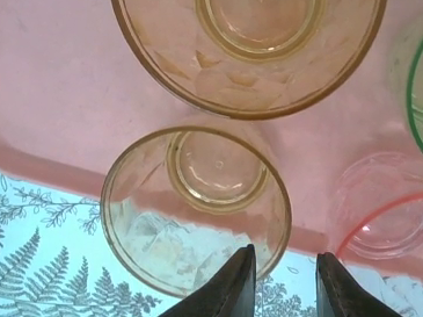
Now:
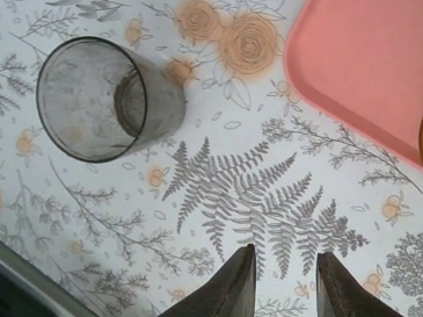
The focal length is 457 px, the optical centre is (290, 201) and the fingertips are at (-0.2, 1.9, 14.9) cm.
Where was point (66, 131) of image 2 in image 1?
out of view
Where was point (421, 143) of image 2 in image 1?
[174, 184]
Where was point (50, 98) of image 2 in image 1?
out of view
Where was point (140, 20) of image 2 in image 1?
out of view
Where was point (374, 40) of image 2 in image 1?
[69, 76]
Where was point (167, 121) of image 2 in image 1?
out of view
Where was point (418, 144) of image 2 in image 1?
[173, 186]
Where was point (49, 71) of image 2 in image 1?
out of view
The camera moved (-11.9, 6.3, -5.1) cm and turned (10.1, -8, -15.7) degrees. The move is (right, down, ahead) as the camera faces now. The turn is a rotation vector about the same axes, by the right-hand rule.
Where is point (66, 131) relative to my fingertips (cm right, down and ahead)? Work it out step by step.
In image 1: out of view, so can't triangulate
Depth by eye ≈ 28.8 cm
Right of the camera = (x - centre x) · depth / focal length = (66 - 290) · 28.8 / 457 = -14.1 cm
Down from the camera = (y - centre y) · depth / focal length = (131 - 201) · 28.8 / 457 = -4.4 cm
From the fingertips = (right, down, depth) - fingertips = (-14.1, -4.4, 28.8) - (-0.2, 1.9, 14.9) = (-13.9, -6.3, 13.9) cm
Between the fingers? no
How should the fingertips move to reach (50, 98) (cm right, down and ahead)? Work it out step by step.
In image 1: out of view, so can't triangulate
Depth by eye ≈ 28.1 cm
Right of the camera ≈ -14.9 cm
Down from the camera ≈ -6.4 cm
From the fingertips = (right, down, depth) - fingertips = (-14.9, -6.4, 28.1) - (-0.2, 1.9, 14.9) = (-14.7, -8.3, 13.2) cm
Between the fingers? no
